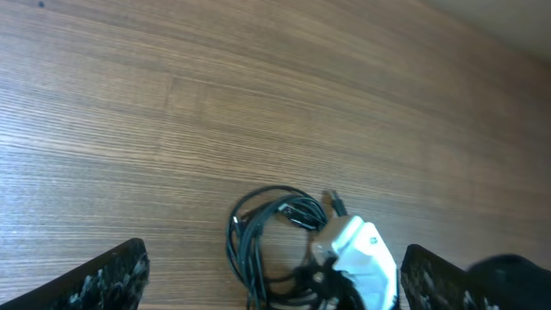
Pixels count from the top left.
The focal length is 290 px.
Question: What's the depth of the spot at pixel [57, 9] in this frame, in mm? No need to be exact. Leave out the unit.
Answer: 283

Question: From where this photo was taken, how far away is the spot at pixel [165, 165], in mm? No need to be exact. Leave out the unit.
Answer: 287

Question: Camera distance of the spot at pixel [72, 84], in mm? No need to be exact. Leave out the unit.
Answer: 272

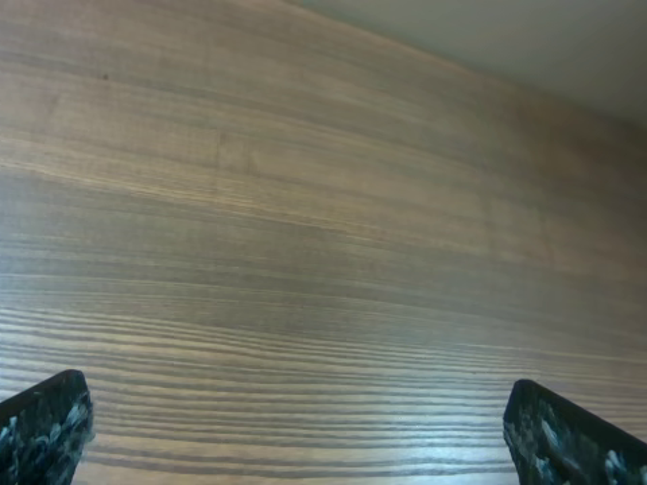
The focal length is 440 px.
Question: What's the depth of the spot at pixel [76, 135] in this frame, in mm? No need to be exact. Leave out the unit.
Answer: 409

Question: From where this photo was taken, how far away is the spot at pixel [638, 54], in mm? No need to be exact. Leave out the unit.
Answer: 805

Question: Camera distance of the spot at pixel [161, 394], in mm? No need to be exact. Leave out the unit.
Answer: 340

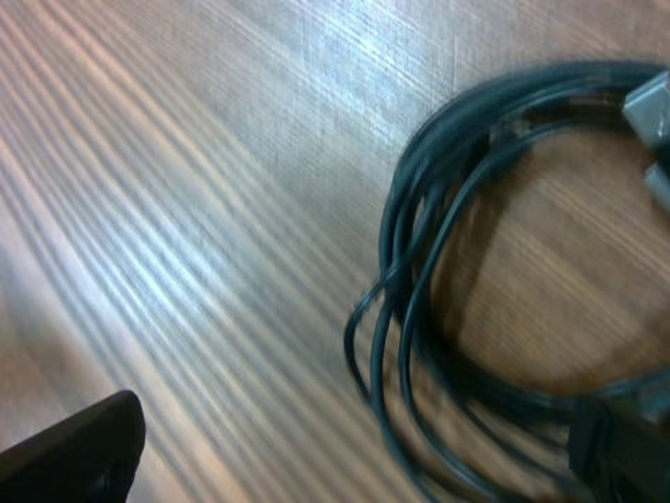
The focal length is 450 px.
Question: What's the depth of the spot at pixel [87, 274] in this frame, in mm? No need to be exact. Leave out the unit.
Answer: 215

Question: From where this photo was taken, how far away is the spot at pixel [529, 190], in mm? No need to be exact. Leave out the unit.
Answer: 144

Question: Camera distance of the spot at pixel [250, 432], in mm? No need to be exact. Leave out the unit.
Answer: 177

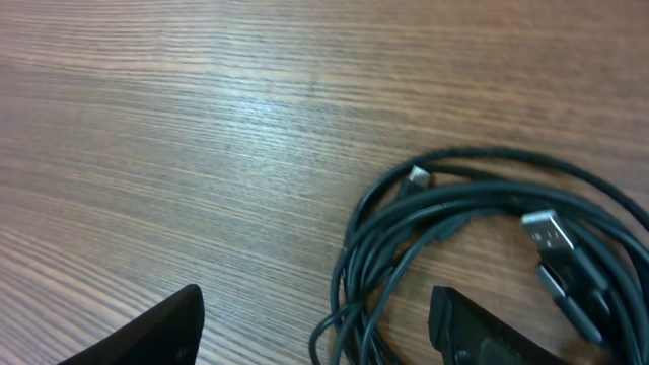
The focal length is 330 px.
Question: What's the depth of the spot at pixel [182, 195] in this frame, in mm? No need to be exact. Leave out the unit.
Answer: 187

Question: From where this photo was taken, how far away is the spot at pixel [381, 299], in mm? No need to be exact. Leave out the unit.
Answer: 141

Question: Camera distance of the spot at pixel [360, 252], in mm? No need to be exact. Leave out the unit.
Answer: 141

